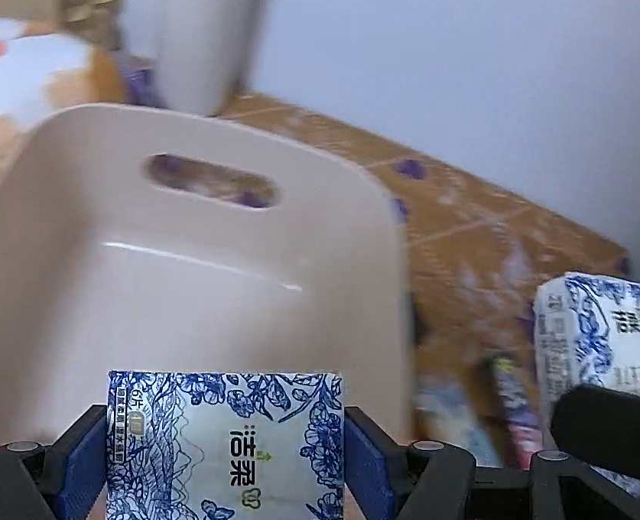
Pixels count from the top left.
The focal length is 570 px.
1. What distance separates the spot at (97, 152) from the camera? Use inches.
It's 12.4 inches away.
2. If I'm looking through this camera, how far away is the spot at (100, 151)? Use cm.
Looks like 31.5 centimeters.
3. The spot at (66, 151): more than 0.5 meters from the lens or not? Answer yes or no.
no
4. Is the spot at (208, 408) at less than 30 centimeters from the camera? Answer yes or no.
yes
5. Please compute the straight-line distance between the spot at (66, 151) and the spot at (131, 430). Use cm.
I'd say 23.1 centimeters.
